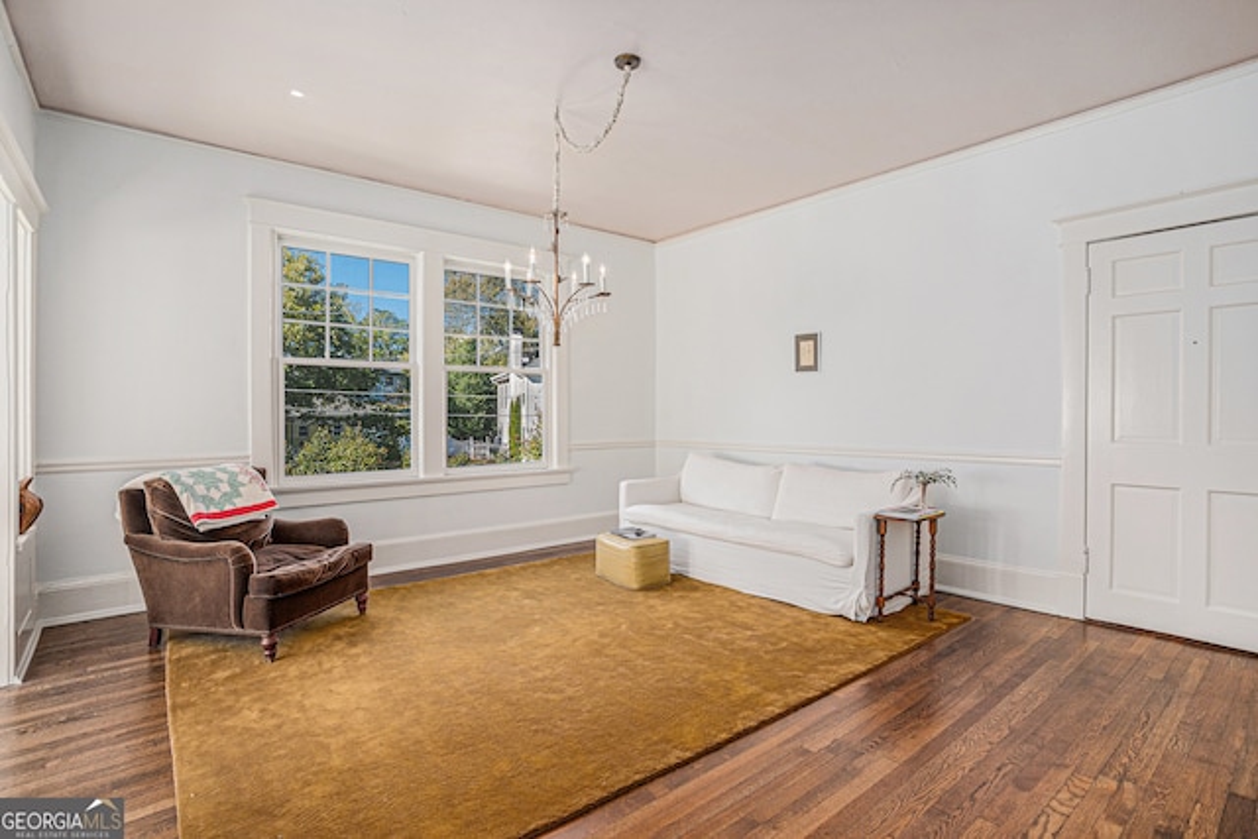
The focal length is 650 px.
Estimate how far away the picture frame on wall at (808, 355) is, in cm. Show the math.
Edges: (806, 333), (807, 372)
Actual size ~ 30.8 cm
Size in pixels = sqrt((807 - 806)**2 + (372 - 333)**2) = 39 px
Depth = focal length * actual size / size in pixels = 650 * 30.8 / 39 = 513.3 cm
